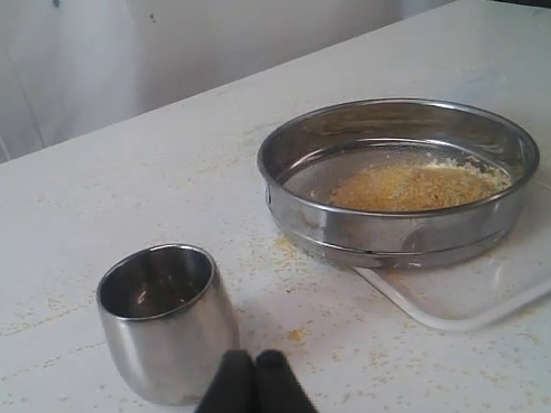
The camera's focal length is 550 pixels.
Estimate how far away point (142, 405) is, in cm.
32.7
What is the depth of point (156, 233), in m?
0.480
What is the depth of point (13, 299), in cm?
43.3
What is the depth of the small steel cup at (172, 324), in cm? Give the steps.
Real size ≈ 6.9 cm
Edge pixels: (108, 346), (231, 305)
Size in the image = √((231 - 108)² + (346 - 305)²) = 130 px
Depth = focal length × real size / size in the image = 550 × 6.9 / 130 = 29.2 cm
